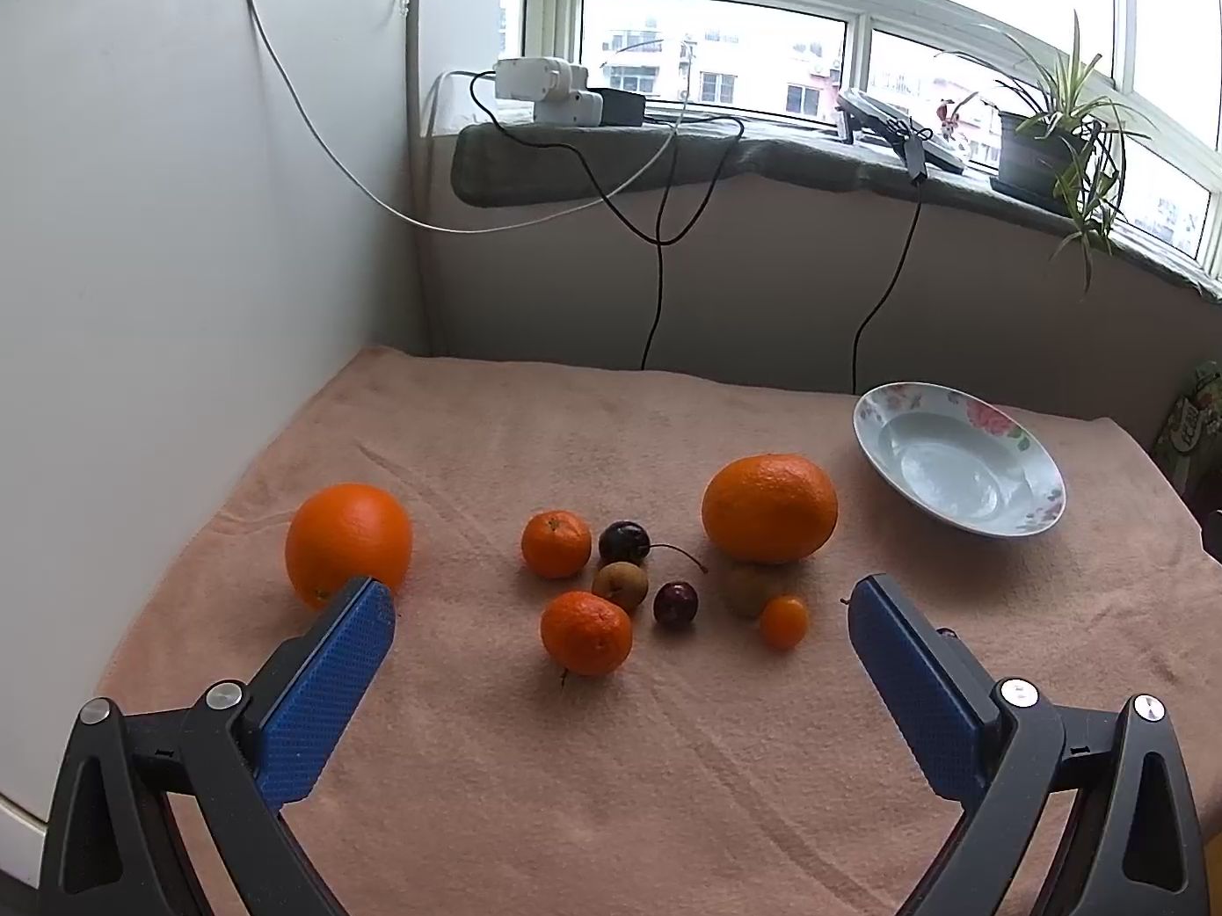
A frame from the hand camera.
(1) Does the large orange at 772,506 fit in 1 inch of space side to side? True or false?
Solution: False
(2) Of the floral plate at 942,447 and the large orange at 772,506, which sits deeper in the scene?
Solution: The floral plate is deeper.
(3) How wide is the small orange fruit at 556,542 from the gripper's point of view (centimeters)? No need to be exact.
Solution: Just about 4 centimeters.
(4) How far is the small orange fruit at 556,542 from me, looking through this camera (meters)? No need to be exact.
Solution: Roughly 0.27 meters.
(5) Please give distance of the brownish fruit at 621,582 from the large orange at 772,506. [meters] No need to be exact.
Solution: Straight line: 0.08 meters.
